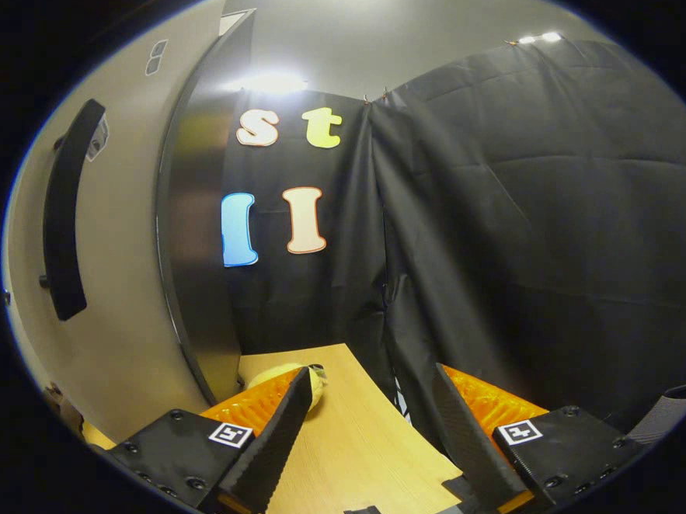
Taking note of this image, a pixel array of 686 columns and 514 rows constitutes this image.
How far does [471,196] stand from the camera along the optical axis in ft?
2.045

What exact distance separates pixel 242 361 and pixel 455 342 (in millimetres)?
740

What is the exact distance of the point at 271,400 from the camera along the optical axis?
3.90 inches

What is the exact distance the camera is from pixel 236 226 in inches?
32.05

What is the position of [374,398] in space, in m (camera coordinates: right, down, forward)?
(0.074, 0.425, 0.552)

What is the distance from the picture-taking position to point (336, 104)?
3.363 feet

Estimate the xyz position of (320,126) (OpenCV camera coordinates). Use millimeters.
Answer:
(-120, -677, 990)

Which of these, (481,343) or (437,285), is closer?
(481,343)

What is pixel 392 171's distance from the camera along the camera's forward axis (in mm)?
938

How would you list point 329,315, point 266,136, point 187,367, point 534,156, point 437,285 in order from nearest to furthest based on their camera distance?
1. point 187,367
2. point 534,156
3. point 437,285
4. point 266,136
5. point 329,315

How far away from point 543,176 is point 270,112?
1.044m

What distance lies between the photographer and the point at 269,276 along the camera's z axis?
36.39 inches

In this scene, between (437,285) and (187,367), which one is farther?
(437,285)

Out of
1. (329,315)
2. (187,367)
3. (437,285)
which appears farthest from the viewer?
(329,315)

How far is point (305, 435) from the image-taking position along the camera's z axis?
0.420 metres

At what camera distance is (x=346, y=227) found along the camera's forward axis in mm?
1060

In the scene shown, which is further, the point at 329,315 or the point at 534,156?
the point at 329,315

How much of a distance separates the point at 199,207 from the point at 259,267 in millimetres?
544

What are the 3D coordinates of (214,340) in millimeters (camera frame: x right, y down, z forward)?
(-253, 176, 405)

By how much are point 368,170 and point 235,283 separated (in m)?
0.781

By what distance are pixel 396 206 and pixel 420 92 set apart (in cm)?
56.9

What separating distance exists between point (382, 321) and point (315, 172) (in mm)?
776

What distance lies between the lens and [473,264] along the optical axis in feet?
2.093
